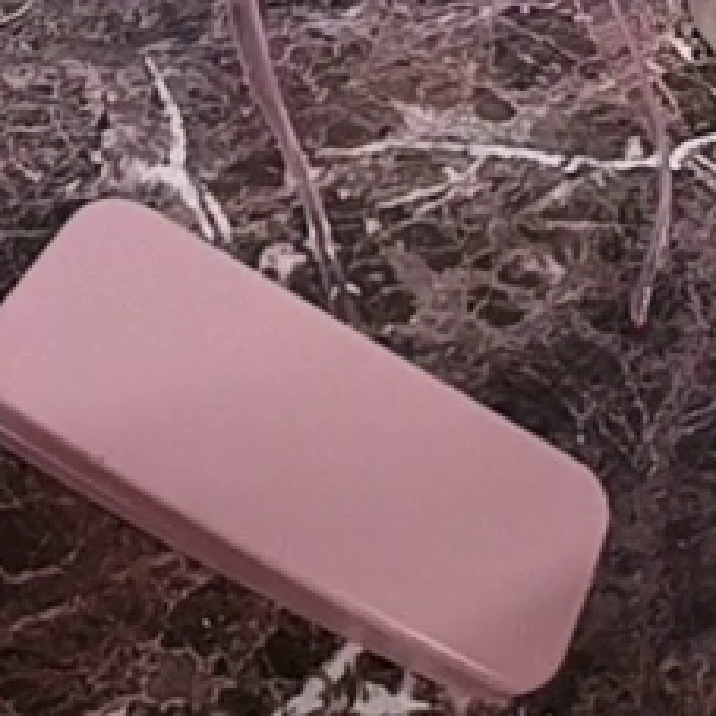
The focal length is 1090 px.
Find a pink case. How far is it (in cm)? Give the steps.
Position in the image: (184, 392)
Endpoints: (14, 291), (577, 623)
Size in pixels = √((577 - 14)² + (623 - 291)²) = 654 px
Actual size ≈ 16.1 cm
Depth = focal length · actual size / size in pixels = 1090 · 16.1 / 654 = 26.8 cm
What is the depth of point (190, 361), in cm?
25.7
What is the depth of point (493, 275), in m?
0.348
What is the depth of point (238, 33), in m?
0.363
